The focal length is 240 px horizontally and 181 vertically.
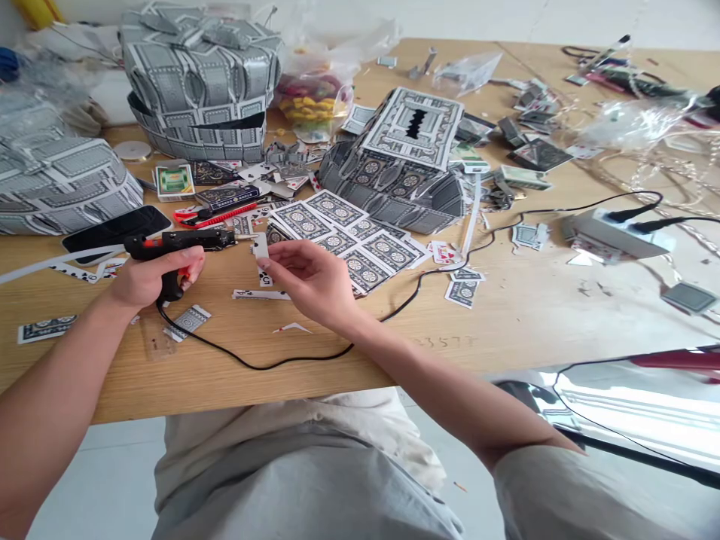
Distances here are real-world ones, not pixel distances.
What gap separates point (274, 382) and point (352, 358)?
10.9cm

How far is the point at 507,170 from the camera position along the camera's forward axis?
2.037ft

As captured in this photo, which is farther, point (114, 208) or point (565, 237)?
point (565, 237)

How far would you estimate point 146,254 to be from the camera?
0.543 ft

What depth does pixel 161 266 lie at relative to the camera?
166 mm

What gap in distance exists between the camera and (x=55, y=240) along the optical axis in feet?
0.70

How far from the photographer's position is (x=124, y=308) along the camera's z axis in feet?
0.57

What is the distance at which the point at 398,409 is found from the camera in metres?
0.47

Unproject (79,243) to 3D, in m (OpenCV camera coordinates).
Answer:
(-0.415, -0.055, 0.238)

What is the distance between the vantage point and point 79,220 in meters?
0.22

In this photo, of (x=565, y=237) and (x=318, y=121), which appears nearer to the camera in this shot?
(x=318, y=121)

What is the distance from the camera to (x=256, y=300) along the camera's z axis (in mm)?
299

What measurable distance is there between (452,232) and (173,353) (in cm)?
50.8

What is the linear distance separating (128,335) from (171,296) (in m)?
0.10

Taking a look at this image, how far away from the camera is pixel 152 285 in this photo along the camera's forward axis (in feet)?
0.57

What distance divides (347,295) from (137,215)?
0.38 metres

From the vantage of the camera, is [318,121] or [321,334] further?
[318,121]

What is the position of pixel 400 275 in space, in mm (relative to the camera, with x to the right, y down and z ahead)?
(56, 11, 410)

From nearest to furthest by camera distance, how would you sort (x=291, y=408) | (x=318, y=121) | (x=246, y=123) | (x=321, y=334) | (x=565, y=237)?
(x=321, y=334)
(x=291, y=408)
(x=246, y=123)
(x=318, y=121)
(x=565, y=237)

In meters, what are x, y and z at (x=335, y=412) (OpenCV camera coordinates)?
(-0.037, 0.288, 0.371)

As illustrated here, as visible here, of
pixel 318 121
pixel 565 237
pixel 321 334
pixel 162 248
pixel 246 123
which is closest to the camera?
pixel 162 248

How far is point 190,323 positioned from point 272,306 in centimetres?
11.2

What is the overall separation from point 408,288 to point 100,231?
49.3cm
